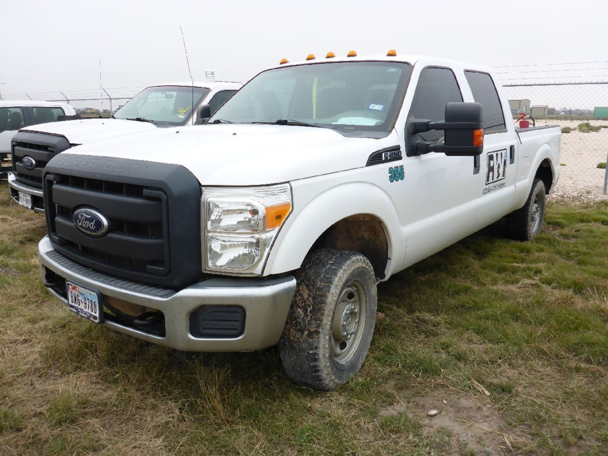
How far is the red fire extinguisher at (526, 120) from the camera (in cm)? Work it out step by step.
Endpoints: (515, 121), (535, 121)
Real size ≈ 24.1 cm
Size in the image = 535 − 515 = 20 px
Focal length ≈ 540 px
Depth = focal length × real size / size in the image = 540 × 24.1 / 20 = 650.7 cm
